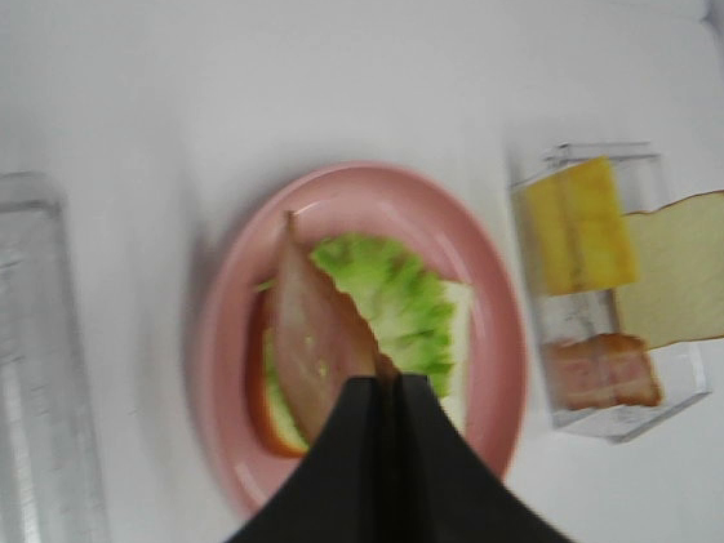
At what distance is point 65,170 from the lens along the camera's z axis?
280 millimetres

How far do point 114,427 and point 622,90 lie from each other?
502 mm

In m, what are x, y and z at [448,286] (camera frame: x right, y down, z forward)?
(0.050, 0.009, 0.369)

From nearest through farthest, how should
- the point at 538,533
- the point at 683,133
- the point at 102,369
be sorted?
the point at 538,533 → the point at 102,369 → the point at 683,133

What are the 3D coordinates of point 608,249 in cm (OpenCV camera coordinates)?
(15.2, -1.4, 38.9)

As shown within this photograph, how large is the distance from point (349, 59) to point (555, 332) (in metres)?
0.226

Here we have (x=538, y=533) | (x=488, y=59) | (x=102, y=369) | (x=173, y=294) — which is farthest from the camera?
(x=488, y=59)

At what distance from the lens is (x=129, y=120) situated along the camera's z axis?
0.299m

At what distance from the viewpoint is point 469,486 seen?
0.262 ft

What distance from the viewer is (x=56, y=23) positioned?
0.286 m

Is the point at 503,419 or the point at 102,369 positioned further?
the point at 503,419

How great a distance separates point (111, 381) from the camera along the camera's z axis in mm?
279

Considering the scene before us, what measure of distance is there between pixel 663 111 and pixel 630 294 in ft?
0.753

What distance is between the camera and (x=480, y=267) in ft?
1.272

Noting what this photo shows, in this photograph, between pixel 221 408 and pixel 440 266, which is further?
pixel 440 266

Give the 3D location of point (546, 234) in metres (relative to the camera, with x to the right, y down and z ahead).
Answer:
(0.126, -0.026, 0.431)

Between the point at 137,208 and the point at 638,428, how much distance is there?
0.330 metres

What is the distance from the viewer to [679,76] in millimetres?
639

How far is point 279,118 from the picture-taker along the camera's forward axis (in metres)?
0.347

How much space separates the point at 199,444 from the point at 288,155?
15.5 cm

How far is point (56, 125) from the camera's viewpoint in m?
0.280

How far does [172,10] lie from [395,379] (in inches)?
10.69

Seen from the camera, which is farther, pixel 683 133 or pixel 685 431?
pixel 683 133
